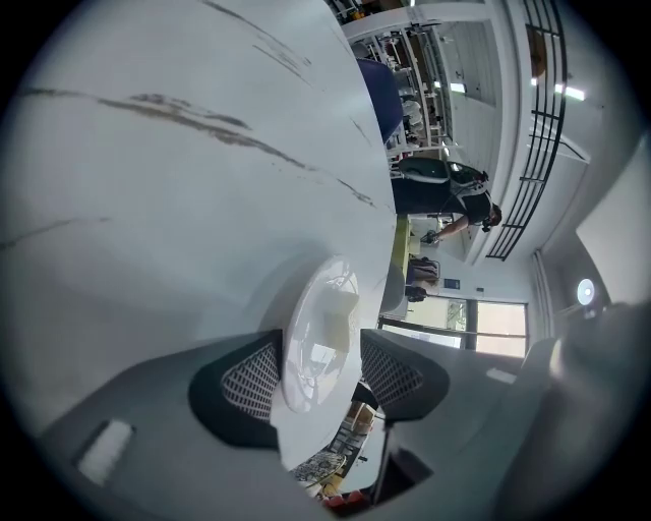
The camera sees point (291, 205) at a depth of ten centimetres.
The range from the camera to point (286, 172) is nine centimetres.
Measured in 3D, the distance from point (439, 252) to point (389, 191) is four hundred seventy-six centimetres.
Between point (439, 252) and point (389, 191), the greater distance from the camera belongs to point (439, 252).
